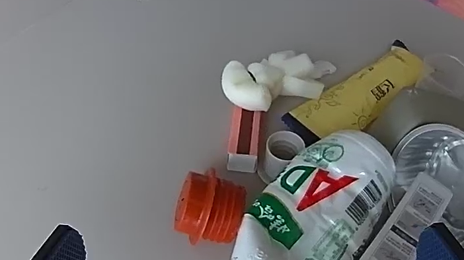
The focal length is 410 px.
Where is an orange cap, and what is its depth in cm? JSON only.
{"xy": [209, 206], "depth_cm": 20.5}
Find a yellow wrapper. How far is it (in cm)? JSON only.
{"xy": [364, 92], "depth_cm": 30.1}
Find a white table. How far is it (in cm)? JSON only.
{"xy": [0, 100], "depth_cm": 28.5}
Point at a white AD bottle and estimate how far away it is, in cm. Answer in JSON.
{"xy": [310, 220], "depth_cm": 21.4}
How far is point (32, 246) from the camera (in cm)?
21.5
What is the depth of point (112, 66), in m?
0.32
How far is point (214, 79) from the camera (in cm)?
32.1
